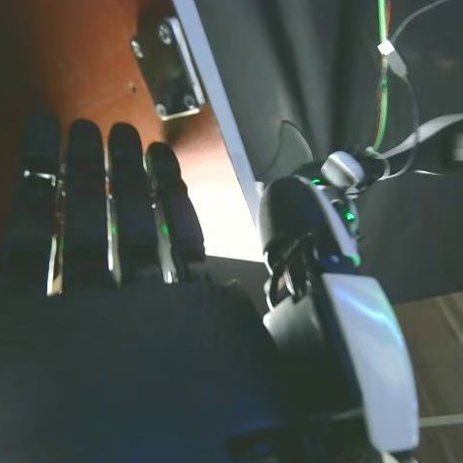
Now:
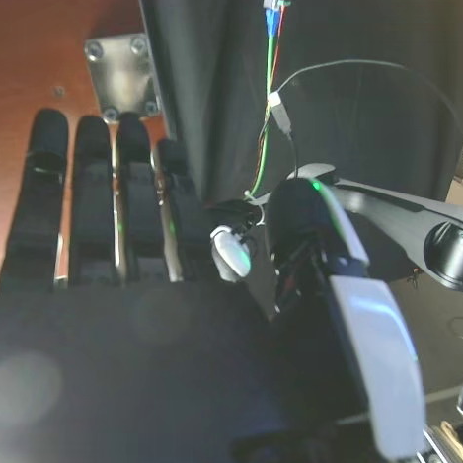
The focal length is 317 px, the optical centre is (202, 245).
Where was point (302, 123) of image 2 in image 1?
[432, 87]
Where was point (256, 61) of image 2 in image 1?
[374, 33]
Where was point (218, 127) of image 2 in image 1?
[339, 104]
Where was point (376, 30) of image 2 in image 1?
out of view
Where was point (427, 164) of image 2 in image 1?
out of view
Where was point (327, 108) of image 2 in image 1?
[461, 66]
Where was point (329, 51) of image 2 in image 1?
[458, 6]
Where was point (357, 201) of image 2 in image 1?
out of view
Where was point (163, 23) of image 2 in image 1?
[280, 17]
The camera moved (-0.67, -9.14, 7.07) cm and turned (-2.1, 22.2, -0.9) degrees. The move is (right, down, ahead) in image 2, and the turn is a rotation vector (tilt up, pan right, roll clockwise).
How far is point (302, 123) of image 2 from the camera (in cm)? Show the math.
Same point in image 1: (432, 87)
Lens distortion: too large to triangulate
Depth by eye ≈ 78.6 cm
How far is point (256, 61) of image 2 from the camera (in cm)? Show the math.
Same point in image 1: (374, 33)
Lens distortion: too large to triangulate
Depth by eye ≈ 69.1 cm
